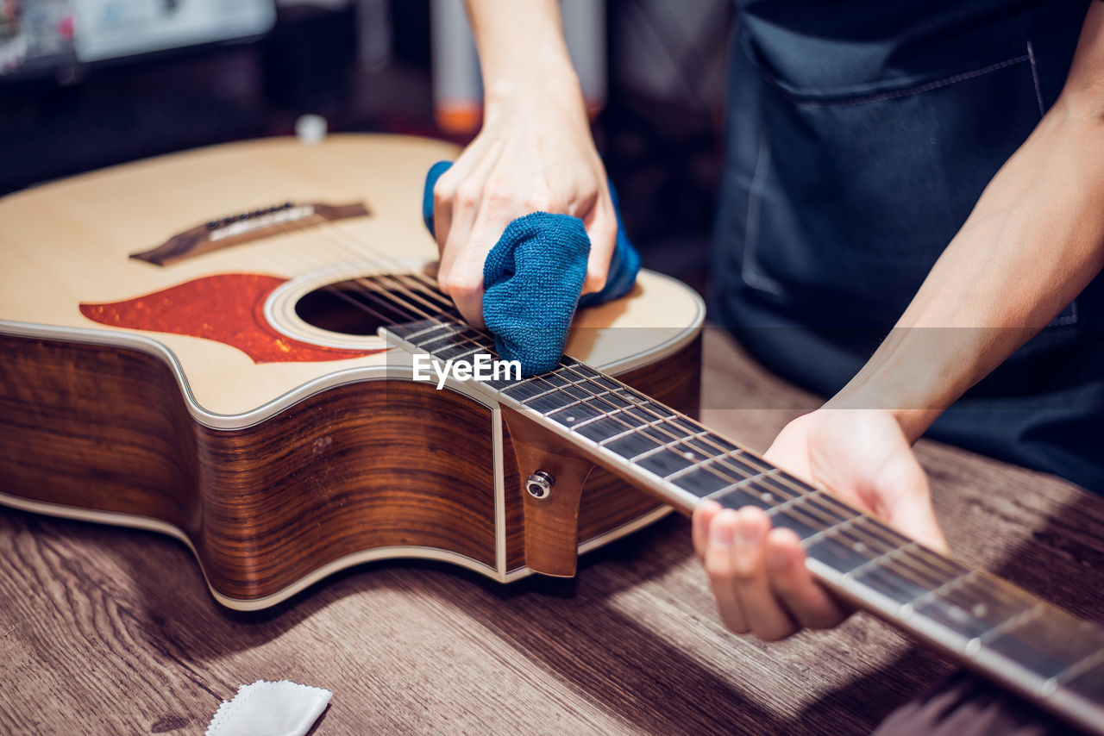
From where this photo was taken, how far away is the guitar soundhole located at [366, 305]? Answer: 85cm
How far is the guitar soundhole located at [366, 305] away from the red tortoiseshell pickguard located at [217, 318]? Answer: 11cm
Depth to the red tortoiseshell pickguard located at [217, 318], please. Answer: 78cm
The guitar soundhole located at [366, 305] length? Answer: 10cm
